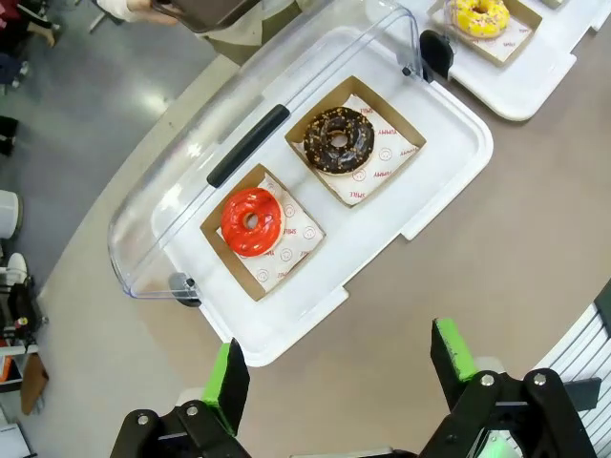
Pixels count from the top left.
Input: Estimate how far from the lens the shallow brown cardboard boxes at pixel (213, 230) is. (Unit: metres) Reply in plain English.
Output: Its depth is about 0.486 m.
Input: Distance from camera to the white paper liners at pixel (386, 153): does it exceed 0.7 m? Reply YES or NO.
Output: NO
Input: How far away from the viewer does the spot at pixel (323, 215) sit? (Unit: metres) Reply in plain English.
Output: The depth is 0.458 m.
Input: What is the distance between the camera and the spot at pixel (184, 286)? (Unit: metres) Reply in plain English.
Output: The spot at pixel (184, 286) sits about 0.464 m away.
